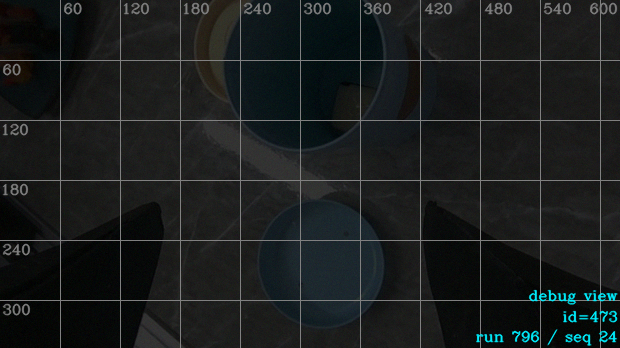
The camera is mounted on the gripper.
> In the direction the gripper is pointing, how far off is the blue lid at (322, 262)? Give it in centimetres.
11.4
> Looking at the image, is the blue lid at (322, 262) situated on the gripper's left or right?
right
